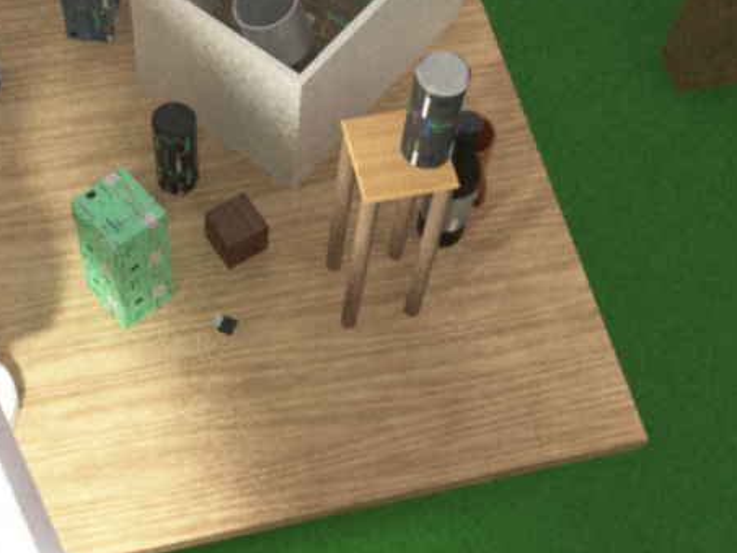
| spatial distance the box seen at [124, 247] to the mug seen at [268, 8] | 0.43m. |
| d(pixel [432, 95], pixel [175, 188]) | 0.50m. |
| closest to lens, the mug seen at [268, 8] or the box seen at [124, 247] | The box. |
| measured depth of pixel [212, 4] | 1.73m. |
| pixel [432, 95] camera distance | 1.22m. |
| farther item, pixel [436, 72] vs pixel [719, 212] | Pixel [719, 212]. |
